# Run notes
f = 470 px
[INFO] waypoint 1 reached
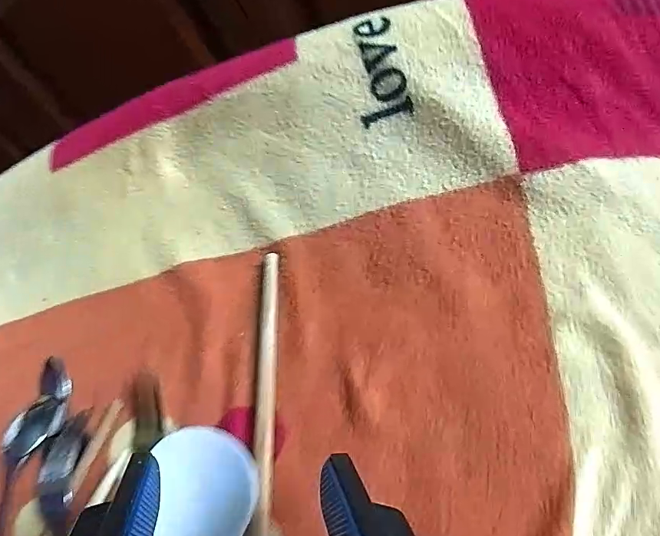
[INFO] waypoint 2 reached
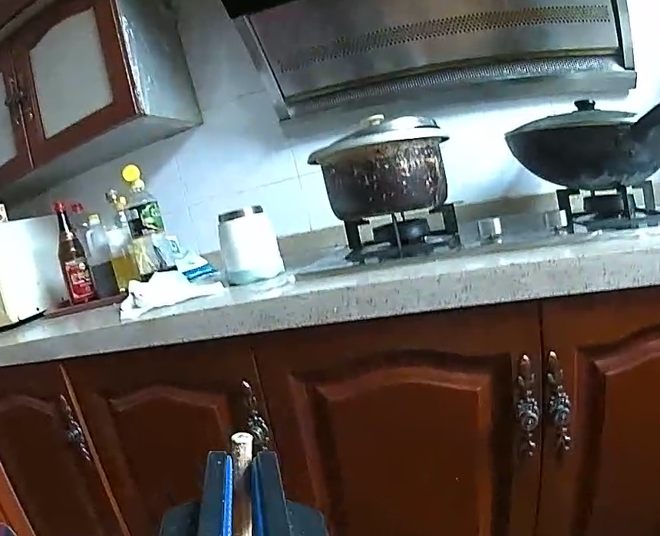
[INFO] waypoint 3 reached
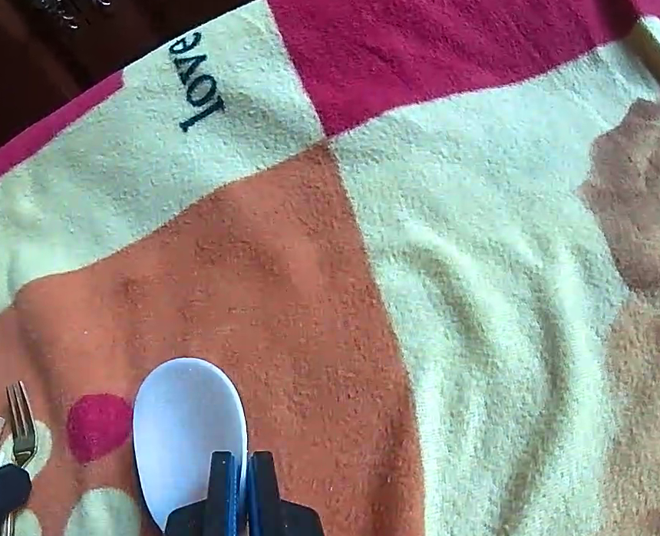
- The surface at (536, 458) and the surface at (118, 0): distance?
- The direct distance between the surface at (536, 458) and the surface at (118, 0) works out to 0.65m.
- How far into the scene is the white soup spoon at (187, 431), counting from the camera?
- The distance from the camera to the white soup spoon at (187, 431) is 0.13m.
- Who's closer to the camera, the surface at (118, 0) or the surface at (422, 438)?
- For the surface at (118, 0) versus the surface at (422, 438), closer to the camera is the surface at (422, 438).
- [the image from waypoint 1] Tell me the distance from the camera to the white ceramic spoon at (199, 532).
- From where the picture was taken, the white ceramic spoon at (199, 532) is about 0.15m away.
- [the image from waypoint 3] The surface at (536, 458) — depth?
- The surface at (536, 458) is at a depth of 0.12m.
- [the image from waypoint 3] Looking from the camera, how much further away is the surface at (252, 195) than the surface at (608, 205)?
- The front-to-back separation from the surface at (608, 205) back to the surface at (252, 195) is 0.04m.
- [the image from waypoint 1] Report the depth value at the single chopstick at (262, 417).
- The depth at the single chopstick at (262, 417) is 0.17m.
